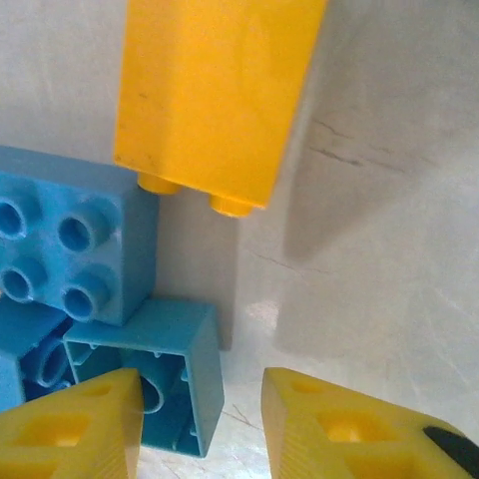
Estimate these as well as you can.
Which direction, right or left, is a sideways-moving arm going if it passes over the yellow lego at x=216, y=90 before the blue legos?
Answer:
left
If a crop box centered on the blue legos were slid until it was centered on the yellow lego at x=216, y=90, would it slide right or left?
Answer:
right
